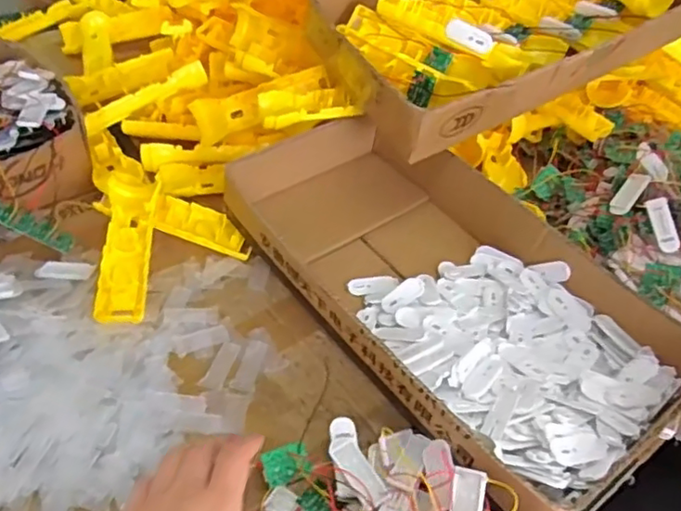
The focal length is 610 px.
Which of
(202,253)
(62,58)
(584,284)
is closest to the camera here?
(584,284)

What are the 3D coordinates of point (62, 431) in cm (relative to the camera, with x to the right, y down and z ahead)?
(-20.6, 13.1, 44.3)

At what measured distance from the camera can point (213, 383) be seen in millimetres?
511

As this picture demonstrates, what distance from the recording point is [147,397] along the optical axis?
482mm

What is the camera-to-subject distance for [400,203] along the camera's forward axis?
676mm

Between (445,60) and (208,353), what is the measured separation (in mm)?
371

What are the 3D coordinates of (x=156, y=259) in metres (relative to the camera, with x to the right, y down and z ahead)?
(-0.188, 0.004, 0.616)

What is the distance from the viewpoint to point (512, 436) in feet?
1.448

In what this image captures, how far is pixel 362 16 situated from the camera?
0.651 m

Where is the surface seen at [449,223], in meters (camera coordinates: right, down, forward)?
(0.118, -0.035, 0.662)

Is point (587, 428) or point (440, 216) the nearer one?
point (587, 428)

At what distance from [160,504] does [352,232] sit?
35.7cm

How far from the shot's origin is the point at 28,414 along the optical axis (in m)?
0.447

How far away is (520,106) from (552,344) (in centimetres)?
23.4

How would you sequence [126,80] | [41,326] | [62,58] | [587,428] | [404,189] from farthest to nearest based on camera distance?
[62,58] > [126,80] > [404,189] > [41,326] > [587,428]

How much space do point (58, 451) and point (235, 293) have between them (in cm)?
21.2

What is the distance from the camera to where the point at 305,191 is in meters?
0.655

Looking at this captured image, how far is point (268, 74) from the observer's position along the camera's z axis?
70.3cm

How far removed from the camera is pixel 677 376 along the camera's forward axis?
513 millimetres

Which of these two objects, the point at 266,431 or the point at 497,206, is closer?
the point at 266,431

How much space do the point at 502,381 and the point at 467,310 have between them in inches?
3.49

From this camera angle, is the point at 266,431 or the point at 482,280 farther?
the point at 482,280

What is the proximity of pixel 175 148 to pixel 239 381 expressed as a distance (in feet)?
0.988
